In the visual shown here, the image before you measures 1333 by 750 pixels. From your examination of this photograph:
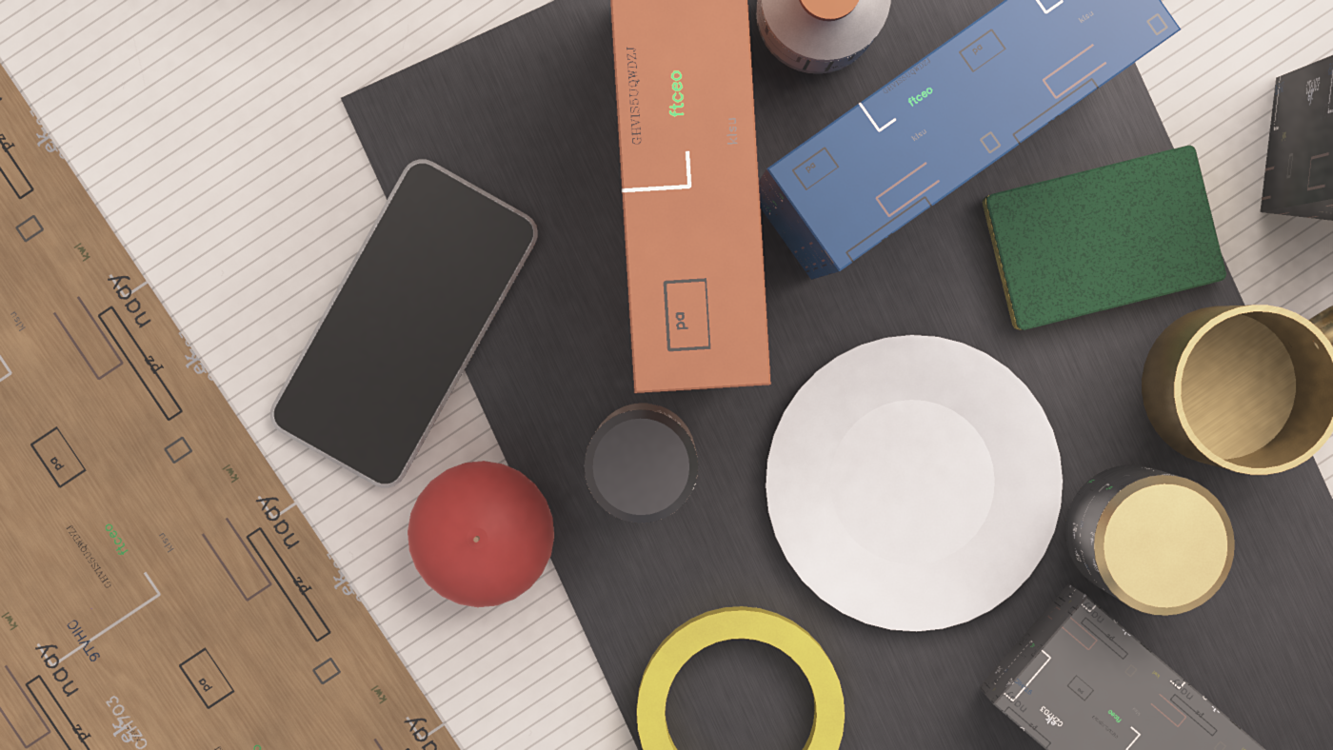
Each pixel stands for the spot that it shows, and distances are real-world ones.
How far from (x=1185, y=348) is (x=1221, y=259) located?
0.097 m

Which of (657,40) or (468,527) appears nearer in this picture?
(657,40)

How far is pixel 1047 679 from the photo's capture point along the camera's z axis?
1.607 m

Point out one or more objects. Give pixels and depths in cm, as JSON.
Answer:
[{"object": "box", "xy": [949, 121], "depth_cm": 140.5}, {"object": "sponge", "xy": [1104, 238], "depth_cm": 165.2}]

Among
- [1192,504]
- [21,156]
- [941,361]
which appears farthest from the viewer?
[21,156]

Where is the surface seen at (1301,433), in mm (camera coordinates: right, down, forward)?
(310, 29, 1623)

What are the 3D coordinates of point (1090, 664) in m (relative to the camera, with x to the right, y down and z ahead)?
(0.205, 0.140, 1.607)

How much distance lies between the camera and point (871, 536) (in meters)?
1.677

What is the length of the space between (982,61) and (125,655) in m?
1.287

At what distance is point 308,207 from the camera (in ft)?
5.518

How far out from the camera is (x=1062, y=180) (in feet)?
5.418

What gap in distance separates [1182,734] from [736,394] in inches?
10.99

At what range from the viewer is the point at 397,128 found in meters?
1.678

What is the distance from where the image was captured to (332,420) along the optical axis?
65.84 inches

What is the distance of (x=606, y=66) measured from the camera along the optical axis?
1.678 m

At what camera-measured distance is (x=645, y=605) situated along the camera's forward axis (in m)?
1.682

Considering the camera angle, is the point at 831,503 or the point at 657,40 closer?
the point at 657,40

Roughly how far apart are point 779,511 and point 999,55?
0.341 m
